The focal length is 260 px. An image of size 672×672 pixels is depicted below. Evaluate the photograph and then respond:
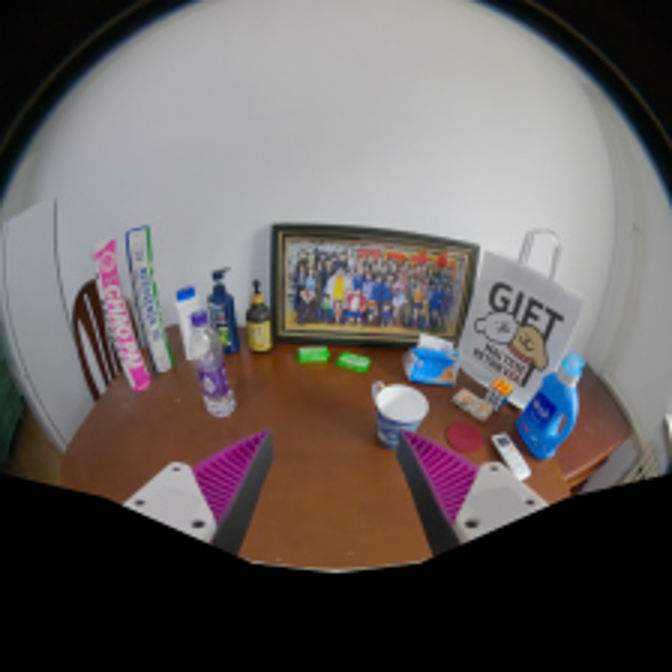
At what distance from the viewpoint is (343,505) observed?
0.36 metres

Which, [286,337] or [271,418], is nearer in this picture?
[271,418]

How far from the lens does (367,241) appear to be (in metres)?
0.69

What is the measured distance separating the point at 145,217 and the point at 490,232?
3.843 ft

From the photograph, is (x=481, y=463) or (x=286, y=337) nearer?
(x=481, y=463)

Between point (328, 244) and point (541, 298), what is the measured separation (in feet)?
1.87

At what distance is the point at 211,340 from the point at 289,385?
0.790 feet

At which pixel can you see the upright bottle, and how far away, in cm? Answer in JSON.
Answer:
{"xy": [217, 382], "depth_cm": 46.8}

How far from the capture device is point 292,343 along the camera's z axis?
30.52 inches

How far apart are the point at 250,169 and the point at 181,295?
1.330ft

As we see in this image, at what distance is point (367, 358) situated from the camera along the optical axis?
699mm

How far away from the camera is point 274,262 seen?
2.240ft

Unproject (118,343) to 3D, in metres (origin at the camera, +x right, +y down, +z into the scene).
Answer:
(-0.520, 0.021, 0.454)

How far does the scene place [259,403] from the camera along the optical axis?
0.56 m

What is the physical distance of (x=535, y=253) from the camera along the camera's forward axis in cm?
73.8

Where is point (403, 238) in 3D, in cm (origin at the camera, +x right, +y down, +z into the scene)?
(18.1, -26.4, 67.2)

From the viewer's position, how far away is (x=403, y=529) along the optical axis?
0.32 m

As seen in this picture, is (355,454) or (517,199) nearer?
(355,454)

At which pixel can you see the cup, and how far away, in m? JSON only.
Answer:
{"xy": [400, 412], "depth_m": 0.426}
